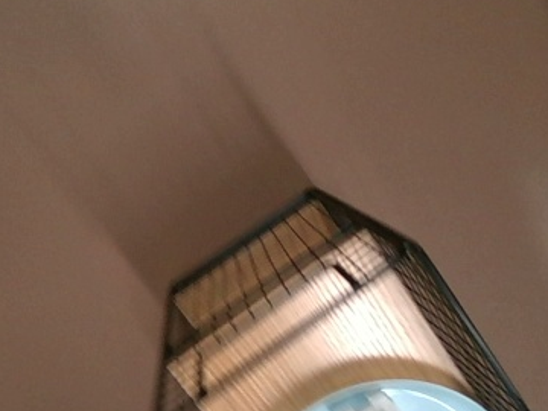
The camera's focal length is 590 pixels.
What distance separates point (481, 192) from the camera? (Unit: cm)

About 54.2 cm.

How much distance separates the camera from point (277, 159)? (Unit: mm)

Roughly 515 mm.

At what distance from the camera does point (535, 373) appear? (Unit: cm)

The depth is 57.2 cm.

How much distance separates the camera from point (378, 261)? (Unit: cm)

Close to 36.6 cm.

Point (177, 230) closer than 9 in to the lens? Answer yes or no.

no

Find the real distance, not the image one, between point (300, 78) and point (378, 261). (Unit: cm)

Straight line: 20.5 cm.

